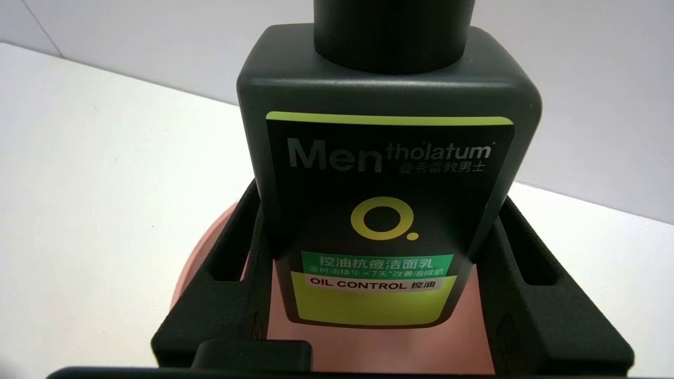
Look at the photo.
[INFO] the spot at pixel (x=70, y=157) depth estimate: 310 mm
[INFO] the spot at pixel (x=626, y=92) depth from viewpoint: 200 mm
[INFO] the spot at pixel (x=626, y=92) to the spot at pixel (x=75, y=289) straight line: 375 mm
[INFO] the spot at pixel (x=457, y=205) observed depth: 83 mm
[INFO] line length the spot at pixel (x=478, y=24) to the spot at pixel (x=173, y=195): 256 mm
